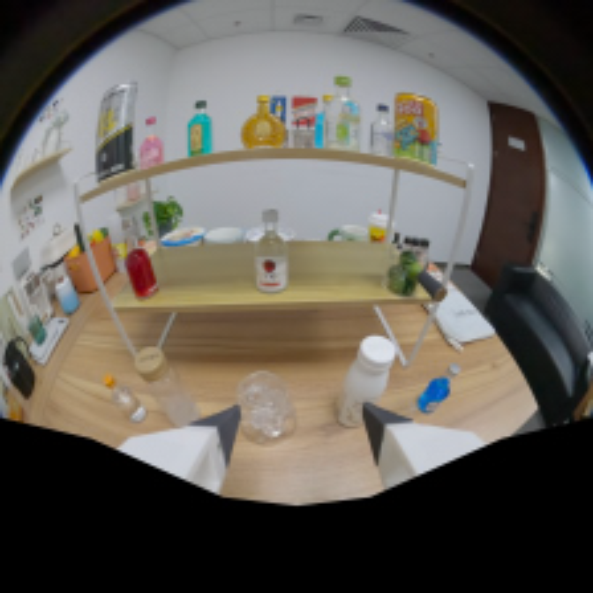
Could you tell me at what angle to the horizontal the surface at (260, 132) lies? 84 deg.
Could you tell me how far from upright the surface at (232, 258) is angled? 89 deg.
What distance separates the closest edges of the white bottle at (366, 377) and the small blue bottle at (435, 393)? 0.097 metres.
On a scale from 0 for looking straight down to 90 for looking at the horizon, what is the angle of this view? 56 deg.
